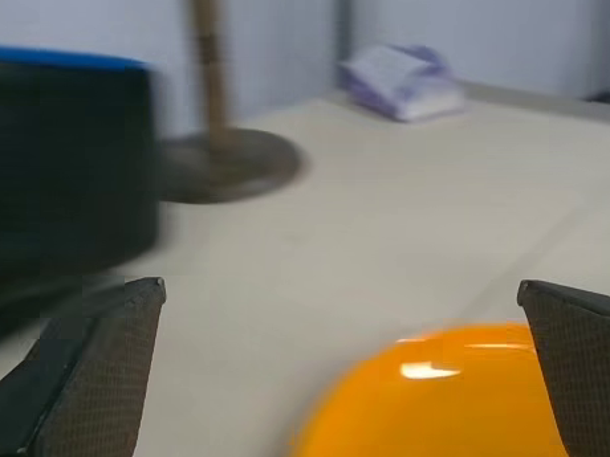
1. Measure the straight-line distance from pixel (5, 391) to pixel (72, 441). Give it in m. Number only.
0.010
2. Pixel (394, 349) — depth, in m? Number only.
0.250
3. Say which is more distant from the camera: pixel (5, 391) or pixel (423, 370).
pixel (423, 370)
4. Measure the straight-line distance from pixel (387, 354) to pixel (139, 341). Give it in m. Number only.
0.179
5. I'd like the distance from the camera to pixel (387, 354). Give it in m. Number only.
0.248
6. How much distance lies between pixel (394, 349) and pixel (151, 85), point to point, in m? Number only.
0.193
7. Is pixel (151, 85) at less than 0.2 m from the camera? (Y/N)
N
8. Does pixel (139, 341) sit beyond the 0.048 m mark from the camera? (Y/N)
Y
